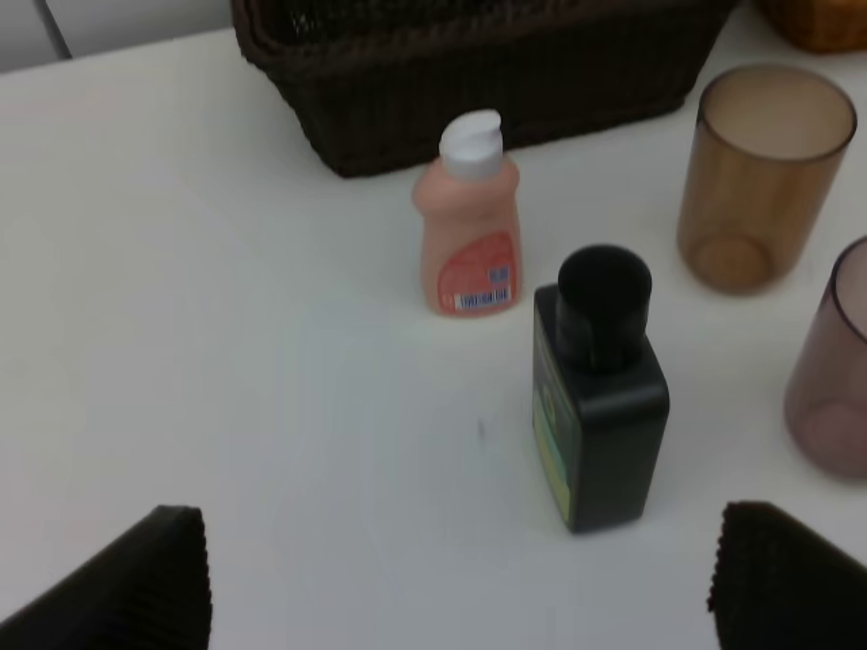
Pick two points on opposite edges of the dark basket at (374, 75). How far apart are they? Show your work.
Actual size ≈ 26.0 cm
Edges: (278, 88), (691, 88)
Size in the image = 691 − 278 = 413 px
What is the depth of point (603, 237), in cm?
49.0
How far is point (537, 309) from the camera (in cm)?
33.1
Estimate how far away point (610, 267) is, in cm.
28.2
